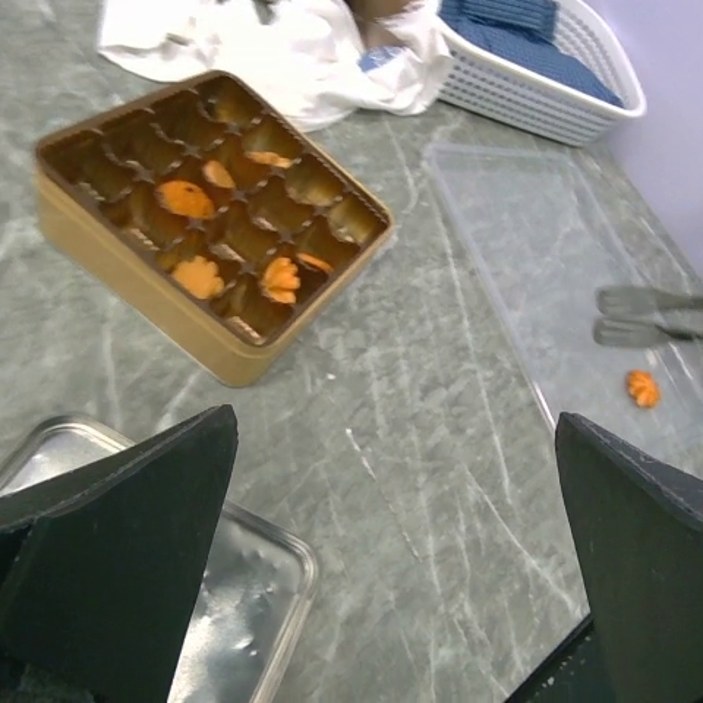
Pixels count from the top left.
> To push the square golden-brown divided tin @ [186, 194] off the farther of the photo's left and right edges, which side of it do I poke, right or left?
left
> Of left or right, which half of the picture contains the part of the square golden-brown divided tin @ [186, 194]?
left
